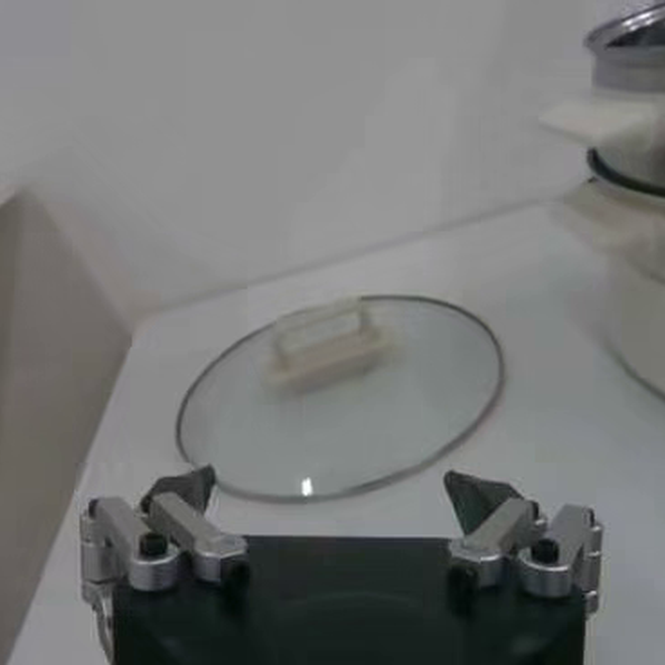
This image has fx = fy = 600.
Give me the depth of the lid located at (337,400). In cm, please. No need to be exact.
~48 cm.

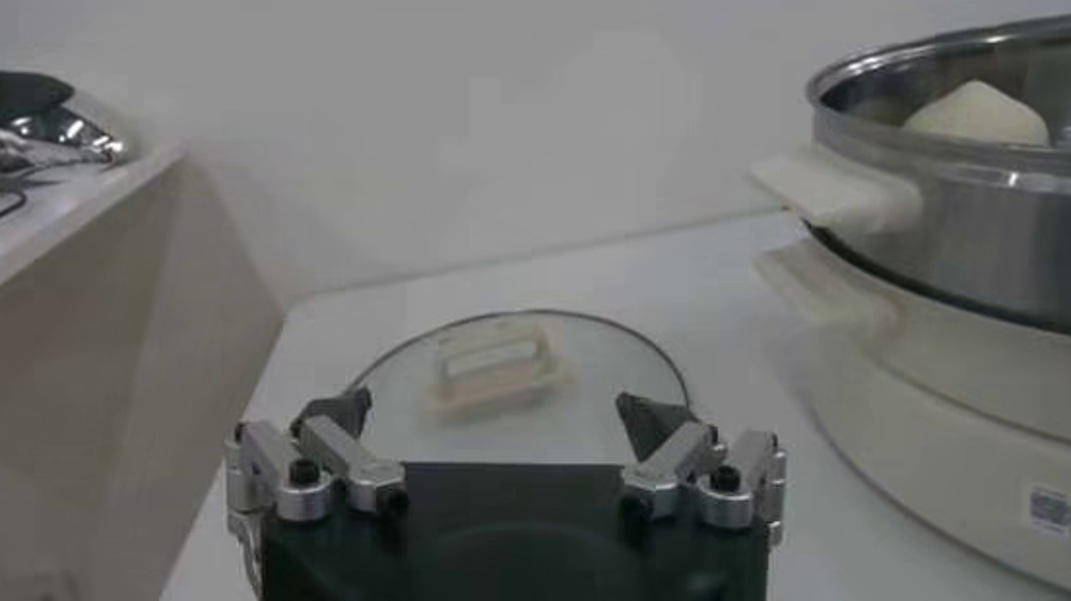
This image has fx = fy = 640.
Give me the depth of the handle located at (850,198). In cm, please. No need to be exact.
~29 cm.

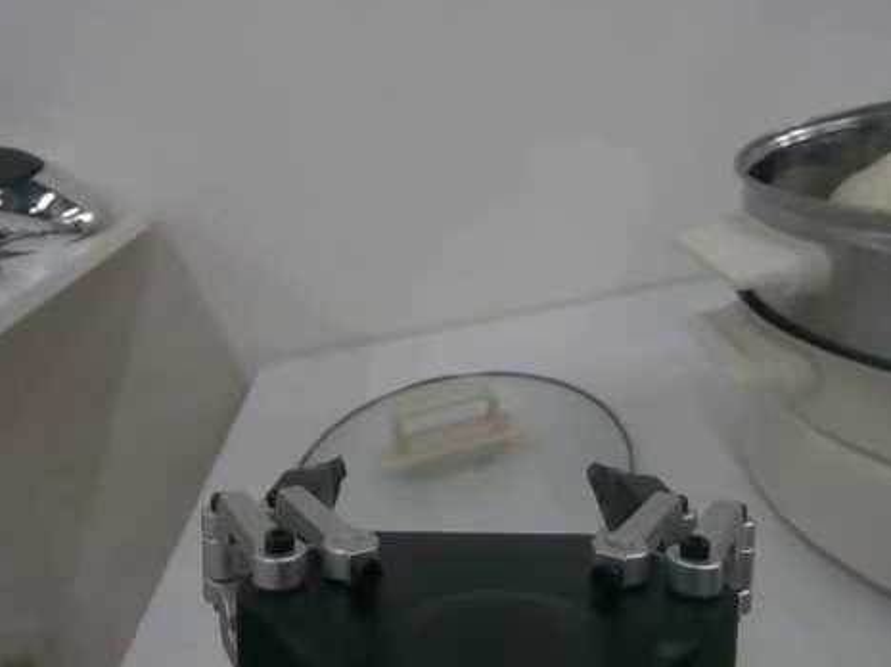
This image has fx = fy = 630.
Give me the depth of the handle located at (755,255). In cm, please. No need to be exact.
~31 cm.

